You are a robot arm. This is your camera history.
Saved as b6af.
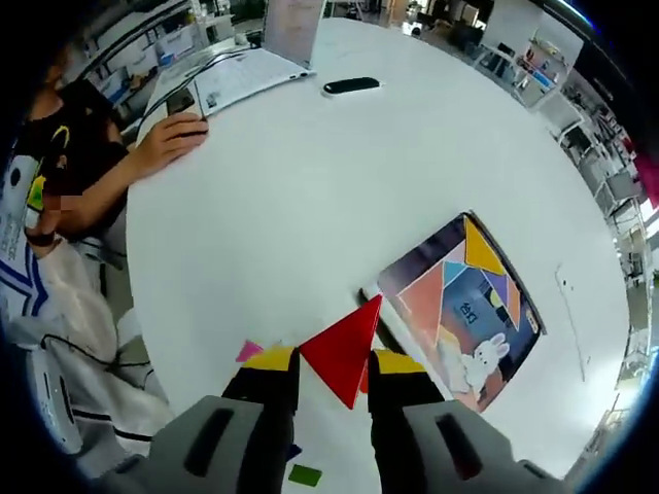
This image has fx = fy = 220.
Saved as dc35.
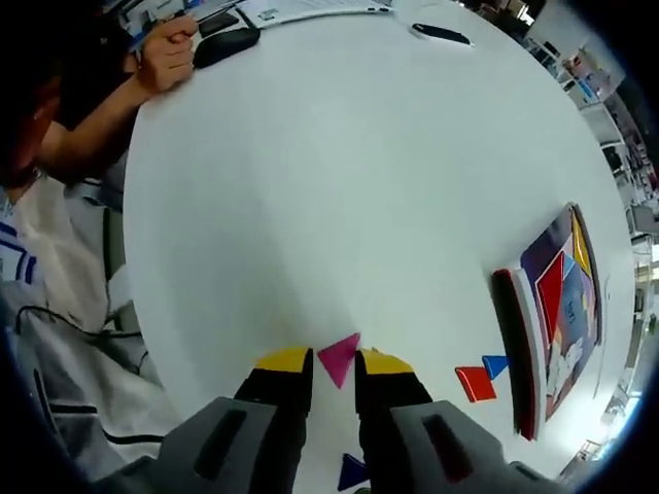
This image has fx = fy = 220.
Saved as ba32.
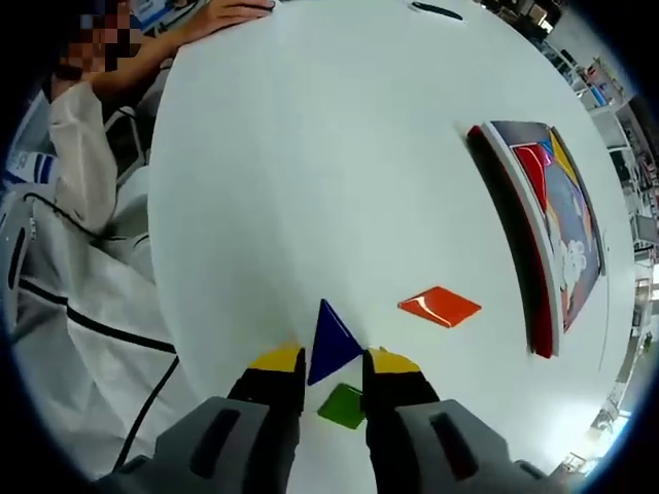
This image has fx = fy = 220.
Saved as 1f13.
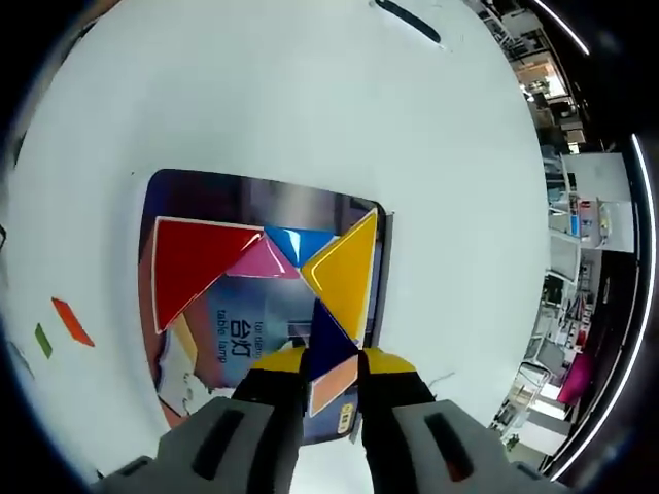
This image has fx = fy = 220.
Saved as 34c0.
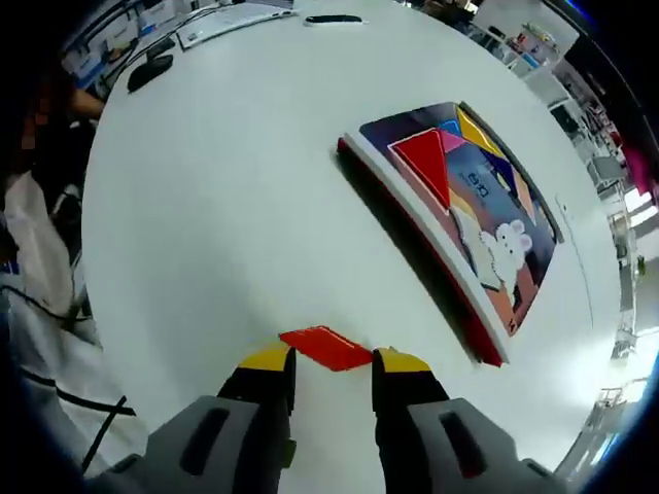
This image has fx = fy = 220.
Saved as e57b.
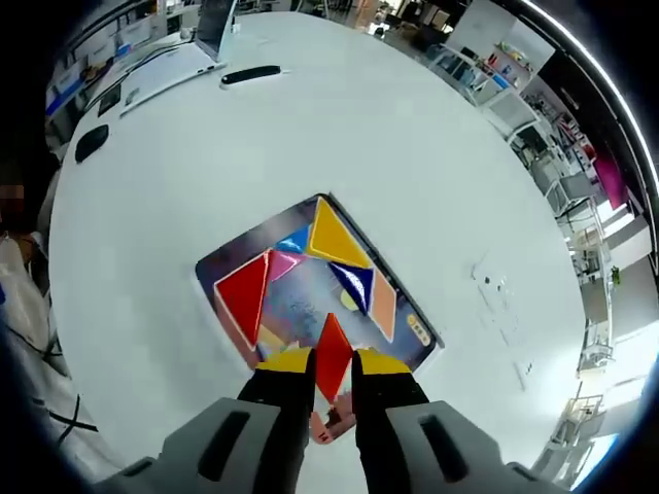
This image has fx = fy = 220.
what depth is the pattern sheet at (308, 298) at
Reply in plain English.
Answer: In this image, the depth of the pattern sheet at (308, 298) is roughly 17.8 centimetres.
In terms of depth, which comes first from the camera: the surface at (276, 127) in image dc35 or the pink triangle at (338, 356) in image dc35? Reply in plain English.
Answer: Measured from the camera, the closer of the surface at (276, 127) in image dc35 and the pink triangle at (338, 356) in image dc35 is the pink triangle at (338, 356) in image dc35.
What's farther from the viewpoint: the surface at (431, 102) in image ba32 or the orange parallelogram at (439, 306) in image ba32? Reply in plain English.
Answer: For the surface at (431, 102) in image ba32 versus the orange parallelogram at (439, 306) in image ba32, the deeper object is the surface at (431, 102) in image ba32.
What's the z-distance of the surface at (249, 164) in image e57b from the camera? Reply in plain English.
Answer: The distance from the camera to the surface at (249, 164) in image e57b is 23.2 centimetres.
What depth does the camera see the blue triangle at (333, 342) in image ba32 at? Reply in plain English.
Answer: The camera is separated from the blue triangle at (333, 342) in image ba32 by 12.3 centimetres.
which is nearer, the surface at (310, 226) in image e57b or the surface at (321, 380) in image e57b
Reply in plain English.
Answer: The surface at (310, 226) in image e57b and the surface at (321, 380) in image e57b differ in depth, and the closer of them is the surface at (321, 380) in image e57b.
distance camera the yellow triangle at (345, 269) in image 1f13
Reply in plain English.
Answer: The camera depth at the yellow triangle at (345, 269) in image 1f13 is 13.1 centimetres.
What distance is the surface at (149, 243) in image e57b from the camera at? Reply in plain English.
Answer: By my estimate, the surface at (149, 243) in image e57b is 17.4 centimetres from the camera.
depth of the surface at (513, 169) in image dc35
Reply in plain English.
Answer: The surface at (513, 169) in image dc35 sits 14.5 centimetres from the camera.
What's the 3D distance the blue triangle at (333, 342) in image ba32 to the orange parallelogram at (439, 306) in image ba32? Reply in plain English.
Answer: The actual distance between the blue triangle at (333, 342) in image ba32 and the orange parallelogram at (439, 306) in image ba32 is close to 7.1 centimetres.
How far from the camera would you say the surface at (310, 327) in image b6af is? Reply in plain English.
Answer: Along the camera's viewing axis, the surface at (310, 327) in image b6af is 20.2 centimetres out.
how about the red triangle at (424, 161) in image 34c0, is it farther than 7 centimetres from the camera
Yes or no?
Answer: Yes
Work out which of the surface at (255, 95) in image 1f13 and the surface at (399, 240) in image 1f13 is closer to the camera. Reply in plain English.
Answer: Comparing how far the surface at (255, 95) in image 1f13 and the surface at (399, 240) in image 1f13 are from the camera, the nearer is the surface at (255, 95) in image 1f13.
